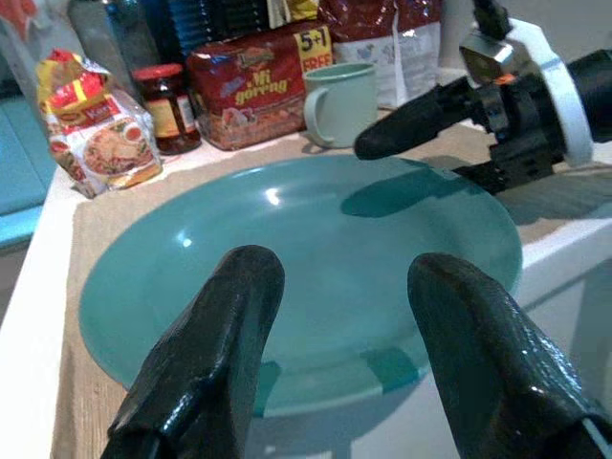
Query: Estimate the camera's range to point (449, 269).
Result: 9 cm
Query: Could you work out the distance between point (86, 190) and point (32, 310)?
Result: 20 cm
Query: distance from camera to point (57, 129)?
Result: 39 cm
